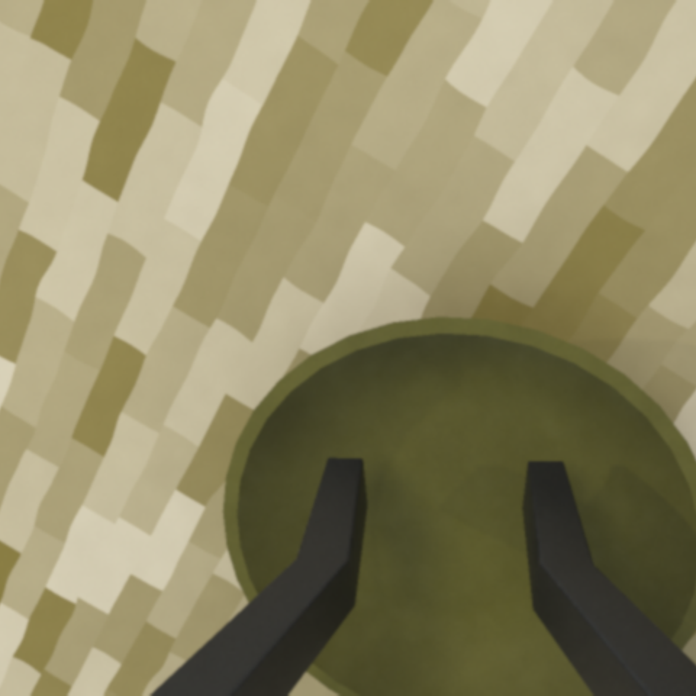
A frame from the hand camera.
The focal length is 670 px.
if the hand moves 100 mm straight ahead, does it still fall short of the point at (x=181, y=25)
No.
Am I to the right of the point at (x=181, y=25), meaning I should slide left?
Yes.
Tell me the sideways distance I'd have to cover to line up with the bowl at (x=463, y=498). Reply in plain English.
Seen from the wrist camera, the bowl is offset from the fingertips by 4 mm right.
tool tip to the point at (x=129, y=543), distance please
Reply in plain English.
Distance from the fingertips to the point at (x=129, y=543): 88 mm.
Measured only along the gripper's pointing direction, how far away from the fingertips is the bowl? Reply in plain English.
The approach-axis offset between the TCP and the bowl is 7 mm.
